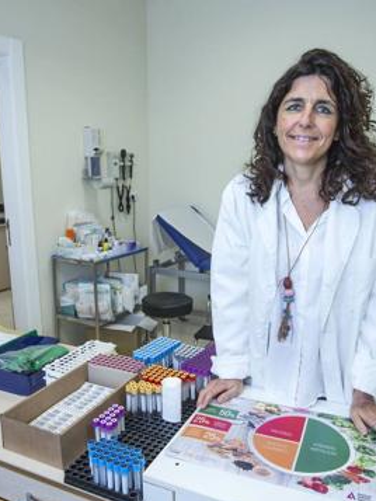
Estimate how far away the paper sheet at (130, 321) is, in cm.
312.3
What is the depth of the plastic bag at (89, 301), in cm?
295.7
